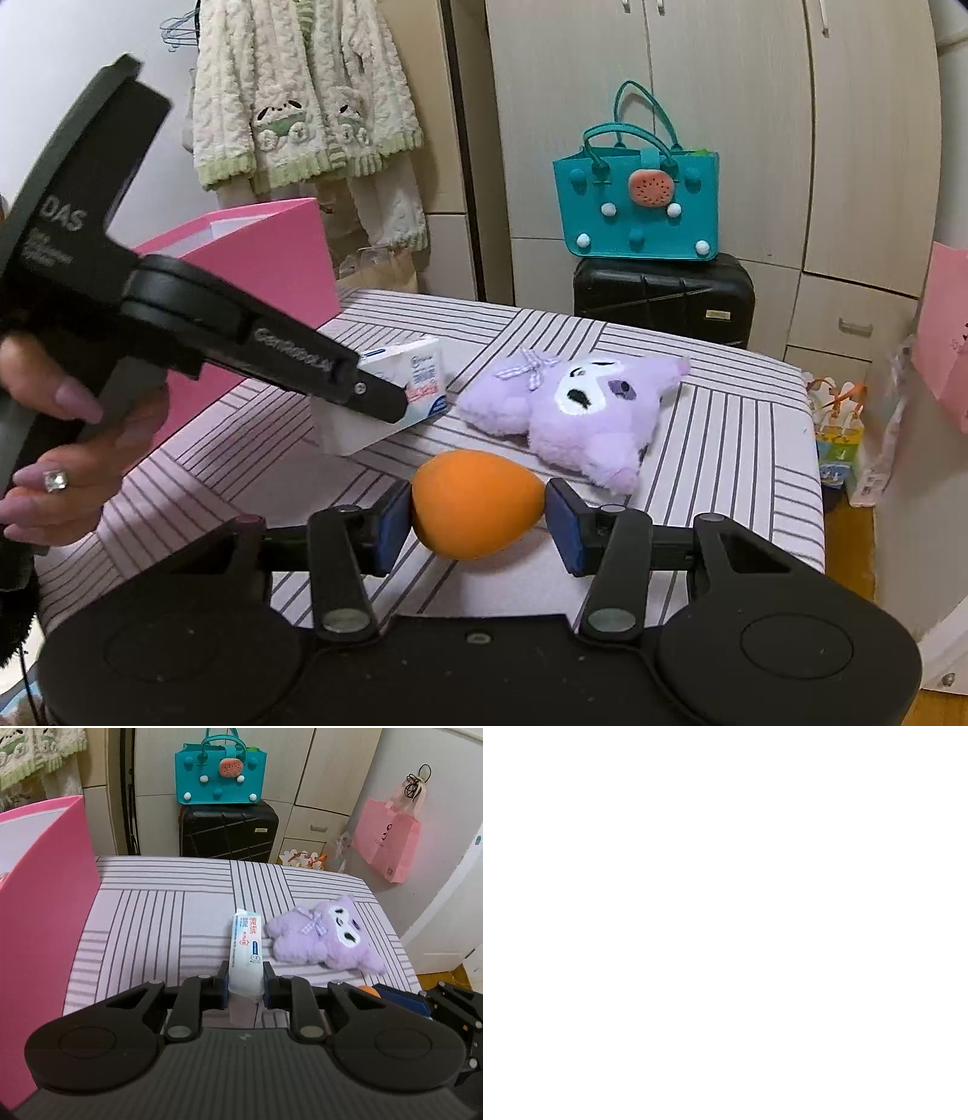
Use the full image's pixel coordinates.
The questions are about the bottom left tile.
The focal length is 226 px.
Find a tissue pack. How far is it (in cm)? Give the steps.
Position in the image: (246, 947)
Edges: (230, 954), (261, 954)
Span in the image = 261 - 230 = 31 px
Physical span ≈ 2.2 cm
Distance from the camera = focal length × physical span / span in the image = 226 × 2.2 / 31 = 16.0 cm
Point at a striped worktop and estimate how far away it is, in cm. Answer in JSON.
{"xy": [157, 915], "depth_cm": 21.5}
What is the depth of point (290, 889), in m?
0.281
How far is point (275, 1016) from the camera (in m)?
0.170
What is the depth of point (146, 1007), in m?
0.072
